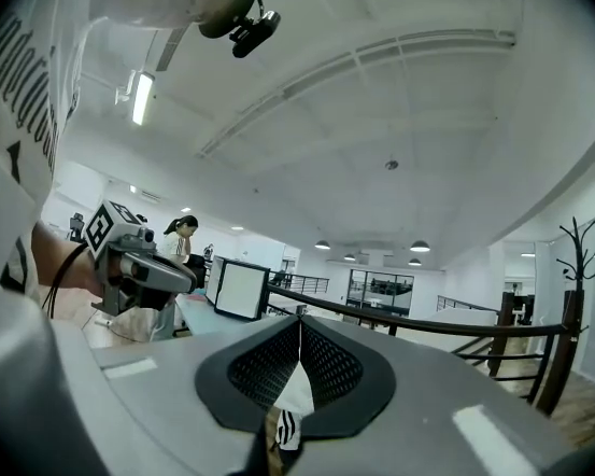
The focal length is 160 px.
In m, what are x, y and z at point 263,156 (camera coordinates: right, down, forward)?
(-0.806, -1.884, 3.505)

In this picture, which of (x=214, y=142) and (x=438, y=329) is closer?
(x=438, y=329)

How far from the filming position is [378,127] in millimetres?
2164

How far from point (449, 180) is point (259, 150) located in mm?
4256

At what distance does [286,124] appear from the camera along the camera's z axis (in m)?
2.53

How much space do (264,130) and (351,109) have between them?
162.9cm

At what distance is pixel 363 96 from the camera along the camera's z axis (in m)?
1.73

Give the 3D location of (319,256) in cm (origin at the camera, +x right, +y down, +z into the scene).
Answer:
(94.0, 82.4, 700.7)

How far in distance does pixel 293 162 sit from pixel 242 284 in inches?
121.79

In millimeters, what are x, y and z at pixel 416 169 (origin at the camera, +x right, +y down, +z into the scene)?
(2460, -1426, 2740)

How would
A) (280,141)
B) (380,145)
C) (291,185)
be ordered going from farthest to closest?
(291,185)
(280,141)
(380,145)

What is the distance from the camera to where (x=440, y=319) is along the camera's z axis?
1.74 metres

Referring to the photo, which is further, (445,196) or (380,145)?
(445,196)

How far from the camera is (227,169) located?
13.524 feet

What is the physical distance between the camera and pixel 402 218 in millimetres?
4675

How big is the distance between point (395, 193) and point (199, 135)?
15.583 feet

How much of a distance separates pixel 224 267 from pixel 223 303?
29.8 cm

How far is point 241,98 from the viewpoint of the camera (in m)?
1.93

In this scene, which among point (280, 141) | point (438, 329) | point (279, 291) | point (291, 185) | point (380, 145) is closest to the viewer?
point (438, 329)

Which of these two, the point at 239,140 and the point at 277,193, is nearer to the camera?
the point at 239,140

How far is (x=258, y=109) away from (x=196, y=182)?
3.46 metres

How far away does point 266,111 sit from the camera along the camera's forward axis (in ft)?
6.90

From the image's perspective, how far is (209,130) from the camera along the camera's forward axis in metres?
2.64
